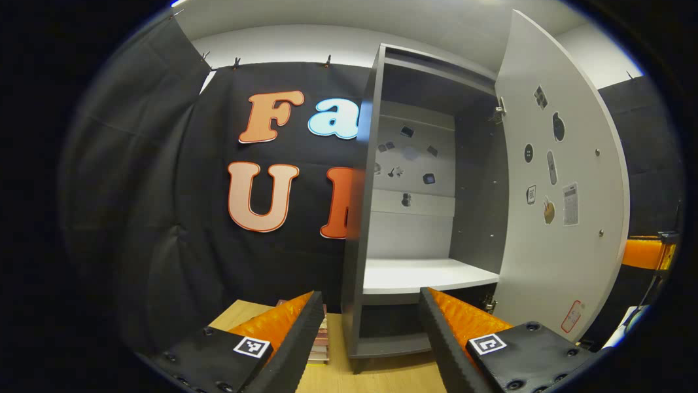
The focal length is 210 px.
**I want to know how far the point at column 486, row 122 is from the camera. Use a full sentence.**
The distance from the camera to the point at column 486, row 122 is 0.497 m.

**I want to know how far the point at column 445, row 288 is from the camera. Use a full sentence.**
The distance from the camera to the point at column 445, row 288 is 0.350 m.

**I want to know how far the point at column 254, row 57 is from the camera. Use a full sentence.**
The distance from the camera to the point at column 254, row 57 is 0.860 m.

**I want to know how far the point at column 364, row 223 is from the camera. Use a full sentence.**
The distance from the camera to the point at column 364, row 223 is 0.353 m.

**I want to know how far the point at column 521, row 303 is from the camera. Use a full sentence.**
The distance from the camera to the point at column 521, row 303 is 0.272 m.

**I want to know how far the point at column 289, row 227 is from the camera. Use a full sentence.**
The distance from the camera to the point at column 289, row 227 is 0.770 m.

